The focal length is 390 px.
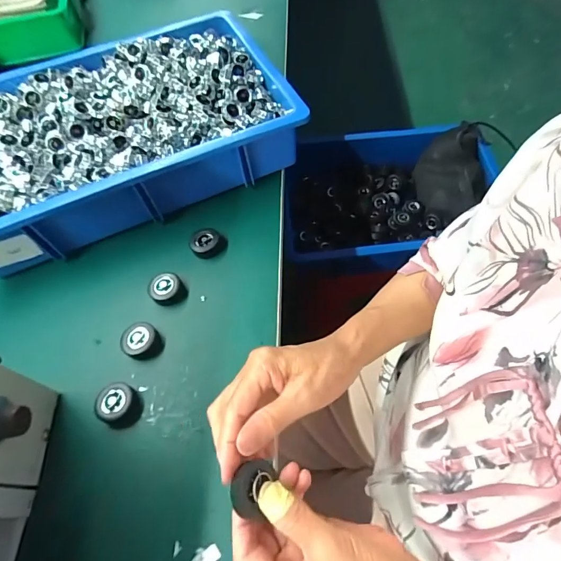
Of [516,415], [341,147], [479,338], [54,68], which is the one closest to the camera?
[516,415]

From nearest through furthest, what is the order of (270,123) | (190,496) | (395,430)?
1. (190,496)
2. (395,430)
3. (270,123)

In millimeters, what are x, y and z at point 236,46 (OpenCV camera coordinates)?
(-65, -349, 576)

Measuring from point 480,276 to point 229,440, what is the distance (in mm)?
246

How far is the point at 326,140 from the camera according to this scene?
0.827 metres

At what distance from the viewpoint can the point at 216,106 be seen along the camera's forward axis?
491mm

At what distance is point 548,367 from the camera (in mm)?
234

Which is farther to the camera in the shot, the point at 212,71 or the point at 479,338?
the point at 212,71

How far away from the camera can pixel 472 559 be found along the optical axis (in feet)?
0.931

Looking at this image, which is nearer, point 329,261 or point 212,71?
point 212,71

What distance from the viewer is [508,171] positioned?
30.5cm

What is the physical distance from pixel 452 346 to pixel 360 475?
0.882ft

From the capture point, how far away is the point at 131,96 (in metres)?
0.506

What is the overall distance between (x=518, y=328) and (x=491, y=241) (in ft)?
0.272

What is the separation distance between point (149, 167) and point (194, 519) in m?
0.356

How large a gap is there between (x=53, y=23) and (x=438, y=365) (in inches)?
31.96

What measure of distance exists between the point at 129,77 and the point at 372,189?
19.86 inches

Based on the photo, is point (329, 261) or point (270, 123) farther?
point (329, 261)

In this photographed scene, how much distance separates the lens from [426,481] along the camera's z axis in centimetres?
33.9

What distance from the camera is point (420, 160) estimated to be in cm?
82.6

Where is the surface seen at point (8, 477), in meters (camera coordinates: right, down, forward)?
(-0.224, 0.162, 0.353)

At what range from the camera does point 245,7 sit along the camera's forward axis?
95.2 centimetres

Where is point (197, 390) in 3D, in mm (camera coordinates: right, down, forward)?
(-82, 111, 414)
